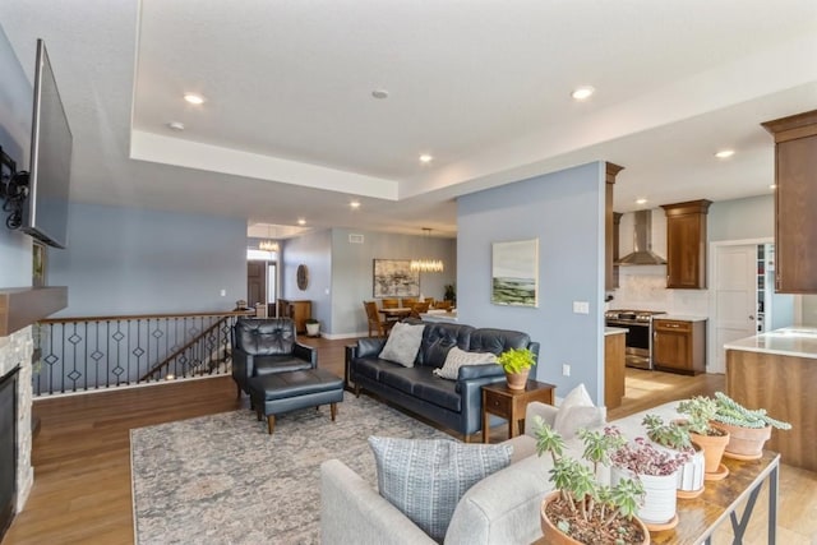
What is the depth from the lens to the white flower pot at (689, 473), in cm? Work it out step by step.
Opposite edges: (695, 449), (692, 492)
True span across the view ≈ 14.2 cm
Span in pixels = √((695 - 692)² + (492 - 449)²) = 43 px
Focal length ≈ 410 px
Distance from the camera = focal length · true span / span in pixels = 410 · 14.2 / 43 = 135.4 cm
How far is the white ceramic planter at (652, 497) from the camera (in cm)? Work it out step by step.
Opposite edges: (610, 479), (678, 479)
True span across the view ≈ 19.4 cm
Span in pixels = 678 - 610 = 68 px
Distance from the camera = focal length · true span / span in pixels = 410 · 19.4 / 68 = 117.0 cm
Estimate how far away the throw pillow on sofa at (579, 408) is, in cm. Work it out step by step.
Opposite edges: (563, 440), (601, 406)
True span across the view ≈ 23.7 cm
Span in pixels = √((601 - 563)² + (440 - 406)²) = 51 px
Distance from the camera = focal length · true span / span in pixels = 410 · 23.7 / 51 = 190.5 cm
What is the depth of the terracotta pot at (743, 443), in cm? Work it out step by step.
Opposite edges: (715, 424), (772, 428)
True span across the view ≈ 22.7 cm
Span in pixels = √((772 - 715)² + (428 - 424)²) = 57 px
Distance from the camera = focal length · true span / span in pixels = 410 · 22.7 / 57 = 163.3 cm
